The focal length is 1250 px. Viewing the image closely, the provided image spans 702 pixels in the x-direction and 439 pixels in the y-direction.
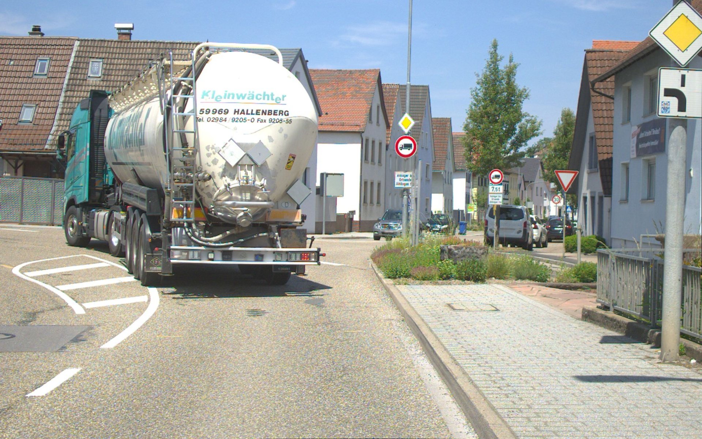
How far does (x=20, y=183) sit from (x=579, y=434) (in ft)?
144

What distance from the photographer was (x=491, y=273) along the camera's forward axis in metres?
20.9

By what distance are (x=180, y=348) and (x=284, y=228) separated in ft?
21.5

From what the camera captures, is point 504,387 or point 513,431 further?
point 504,387

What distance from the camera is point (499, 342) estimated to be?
12.4 m

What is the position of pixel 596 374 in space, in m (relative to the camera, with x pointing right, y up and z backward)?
(2.01, -1.28, -10.12)

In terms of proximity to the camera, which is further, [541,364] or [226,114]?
[226,114]

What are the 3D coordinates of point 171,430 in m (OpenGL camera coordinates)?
(-1.18, -1.42, -8.35)

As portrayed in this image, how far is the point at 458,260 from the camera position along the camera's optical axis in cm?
2243

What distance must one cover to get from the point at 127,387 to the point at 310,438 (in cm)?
272

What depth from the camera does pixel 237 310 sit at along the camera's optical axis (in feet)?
56.2

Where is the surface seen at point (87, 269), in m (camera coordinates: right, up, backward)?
(-5.15, -1.07, -24.73)

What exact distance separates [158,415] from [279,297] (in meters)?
10.4

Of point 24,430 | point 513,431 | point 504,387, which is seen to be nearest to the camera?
point 513,431

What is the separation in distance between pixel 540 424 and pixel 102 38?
51907mm

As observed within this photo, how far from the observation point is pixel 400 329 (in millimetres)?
14611

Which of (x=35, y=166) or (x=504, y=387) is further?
(x=35, y=166)

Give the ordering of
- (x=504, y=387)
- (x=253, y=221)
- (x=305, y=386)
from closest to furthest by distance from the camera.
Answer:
1. (x=504, y=387)
2. (x=305, y=386)
3. (x=253, y=221)

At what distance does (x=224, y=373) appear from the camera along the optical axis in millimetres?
11076

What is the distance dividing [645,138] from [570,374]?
30.5 metres

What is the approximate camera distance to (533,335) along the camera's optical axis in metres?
13.1

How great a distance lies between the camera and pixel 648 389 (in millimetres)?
9333

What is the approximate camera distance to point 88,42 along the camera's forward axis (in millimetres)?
57364
